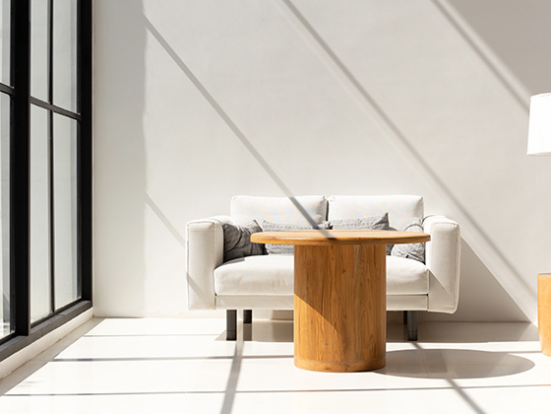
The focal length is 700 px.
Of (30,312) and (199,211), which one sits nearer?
(30,312)

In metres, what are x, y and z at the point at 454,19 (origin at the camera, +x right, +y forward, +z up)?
(1.27, 4.93, 1.33)

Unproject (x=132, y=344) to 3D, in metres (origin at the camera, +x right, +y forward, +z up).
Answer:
(-0.85, 4.16, -0.81)

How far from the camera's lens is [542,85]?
488cm

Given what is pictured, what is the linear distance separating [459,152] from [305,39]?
4.48 feet

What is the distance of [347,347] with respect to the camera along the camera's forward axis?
10.9ft

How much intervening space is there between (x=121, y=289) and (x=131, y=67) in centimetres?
161

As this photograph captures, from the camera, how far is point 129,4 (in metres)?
5.10

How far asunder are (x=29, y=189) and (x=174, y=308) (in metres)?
1.71

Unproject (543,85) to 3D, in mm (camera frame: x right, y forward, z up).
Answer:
(1884, 4875, 854)

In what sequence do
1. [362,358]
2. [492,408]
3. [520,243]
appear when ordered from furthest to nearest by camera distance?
[520,243]
[362,358]
[492,408]

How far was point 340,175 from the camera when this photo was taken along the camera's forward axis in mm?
4997

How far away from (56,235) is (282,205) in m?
1.48

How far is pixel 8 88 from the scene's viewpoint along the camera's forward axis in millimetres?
3517

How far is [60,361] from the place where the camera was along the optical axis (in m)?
3.74

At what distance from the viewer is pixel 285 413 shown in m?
2.74

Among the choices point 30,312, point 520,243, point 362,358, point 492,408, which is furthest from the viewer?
point 520,243

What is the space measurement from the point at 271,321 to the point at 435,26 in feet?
7.84

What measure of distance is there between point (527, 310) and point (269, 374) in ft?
7.76

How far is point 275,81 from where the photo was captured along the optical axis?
198 inches

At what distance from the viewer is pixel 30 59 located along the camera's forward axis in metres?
3.90

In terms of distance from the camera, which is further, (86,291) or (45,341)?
(86,291)

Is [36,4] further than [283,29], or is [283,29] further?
[283,29]
